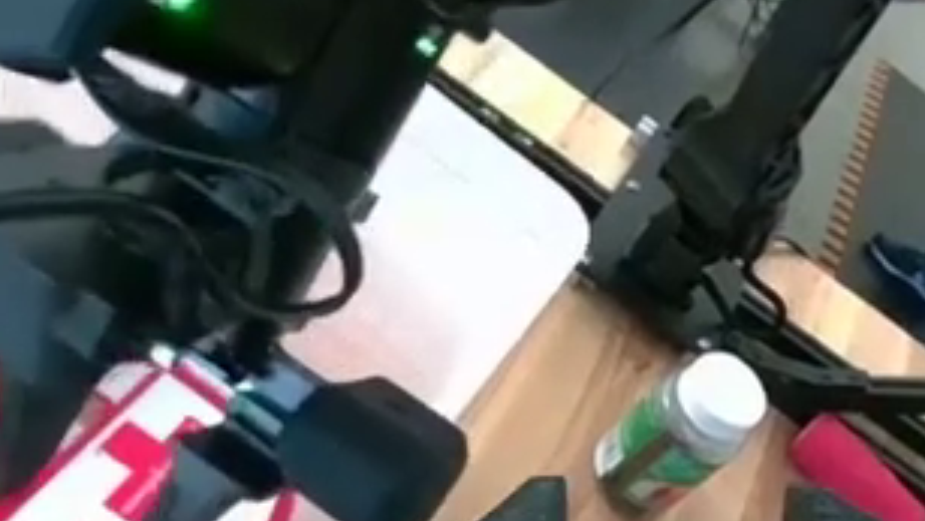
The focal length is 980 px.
Compute the depth of the bottle at [685, 432] in camera coordinates. Measure in m.
Answer: 0.570 meters
How much is the width of the bottle at [685, 432] (m)?
Answer: 0.060 meters
